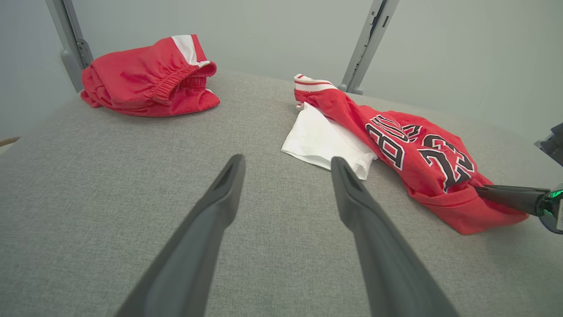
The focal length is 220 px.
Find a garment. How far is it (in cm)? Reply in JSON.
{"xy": [145, 82], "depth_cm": 27.0}
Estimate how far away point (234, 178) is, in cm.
8.9
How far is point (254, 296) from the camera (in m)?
0.18
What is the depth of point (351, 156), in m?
0.29
